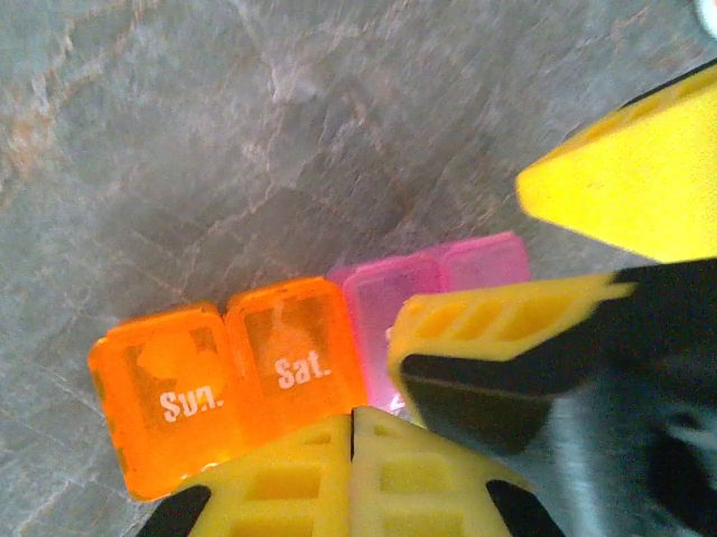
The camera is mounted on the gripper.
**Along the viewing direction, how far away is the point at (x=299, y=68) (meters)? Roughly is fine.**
0.12 meters

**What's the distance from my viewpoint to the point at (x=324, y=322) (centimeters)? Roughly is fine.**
11 centimeters

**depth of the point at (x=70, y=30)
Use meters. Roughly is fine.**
0.11 meters

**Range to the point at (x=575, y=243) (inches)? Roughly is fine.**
6 inches

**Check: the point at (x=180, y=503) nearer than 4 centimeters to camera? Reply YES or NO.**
NO

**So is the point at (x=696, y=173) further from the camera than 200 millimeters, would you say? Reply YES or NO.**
NO

